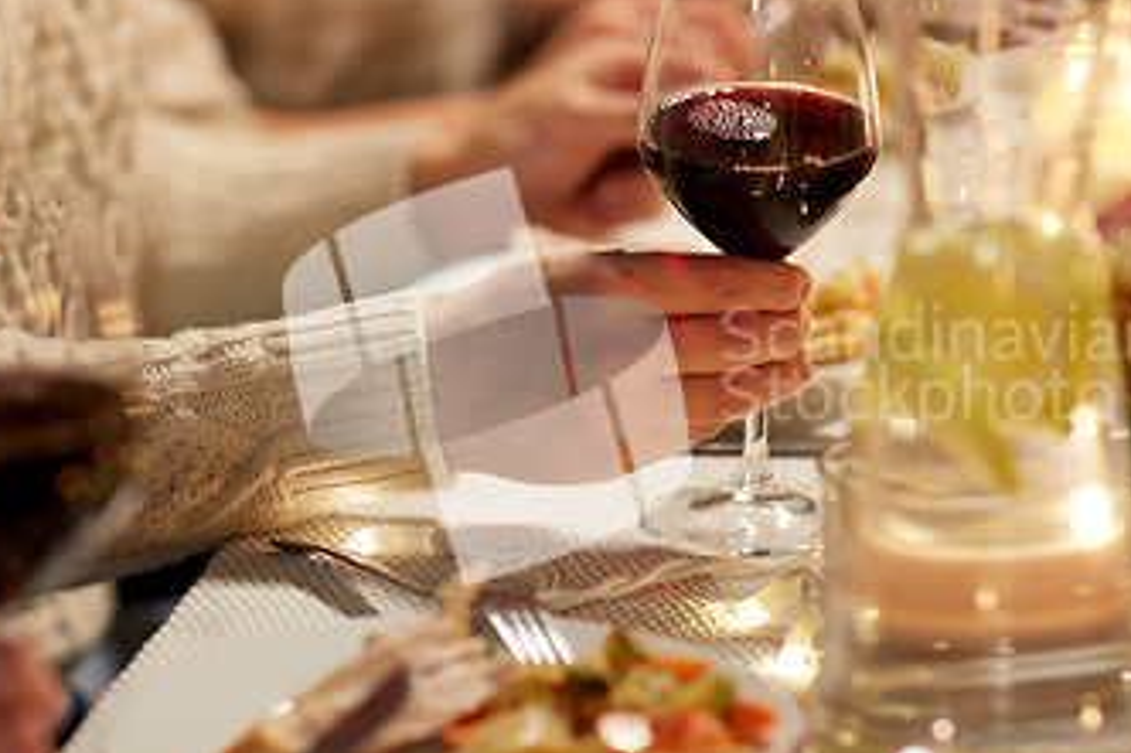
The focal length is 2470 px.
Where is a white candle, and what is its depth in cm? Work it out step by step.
Position in the image: (989, 591)
Edge pixels: (846, 591), (1129, 591)
Size in pixels = 1129 − 846 = 283 px
True size ≈ 8.8 cm
Distance from the camera = focal length × true size / size in pixels = 2470 × 8.8 / 283 = 76.8 cm
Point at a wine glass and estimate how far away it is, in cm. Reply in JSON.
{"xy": [754, 151], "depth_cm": 97.6}
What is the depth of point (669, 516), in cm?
101.0
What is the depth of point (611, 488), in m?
1.034
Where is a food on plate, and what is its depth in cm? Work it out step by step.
Position in the image: (526, 734)
Edge pixels: (246, 734), (771, 734)
Size in pixels = 771 − 246 = 525 px
True size ≈ 16.2 cm
Distance from the camera = focal length × true size / size in pixels = 2470 × 16.2 / 525 = 76.2 cm
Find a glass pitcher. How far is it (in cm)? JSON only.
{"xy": [982, 413], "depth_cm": 76.9}
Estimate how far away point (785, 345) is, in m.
0.995
